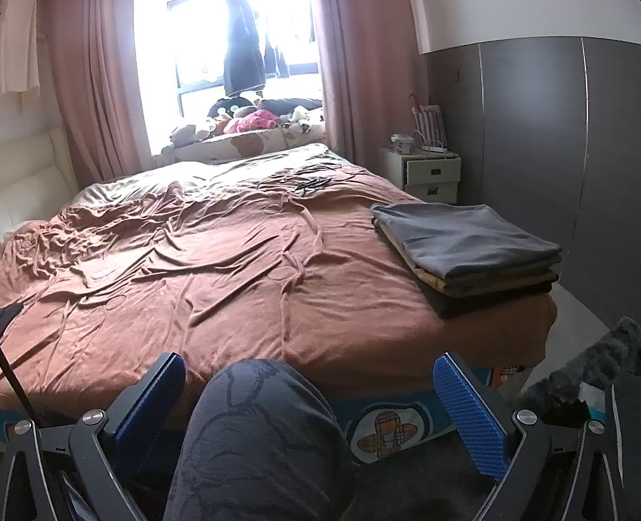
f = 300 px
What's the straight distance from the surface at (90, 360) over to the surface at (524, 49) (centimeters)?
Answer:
207.9 centimeters.
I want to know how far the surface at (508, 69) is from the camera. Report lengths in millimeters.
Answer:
1219 millimeters.
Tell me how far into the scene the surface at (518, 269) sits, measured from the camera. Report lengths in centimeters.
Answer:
37.9 centimeters.
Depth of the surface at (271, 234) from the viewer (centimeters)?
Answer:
69.3 centimeters.
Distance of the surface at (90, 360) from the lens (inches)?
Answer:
14.0 inches.
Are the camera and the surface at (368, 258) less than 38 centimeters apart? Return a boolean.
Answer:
False
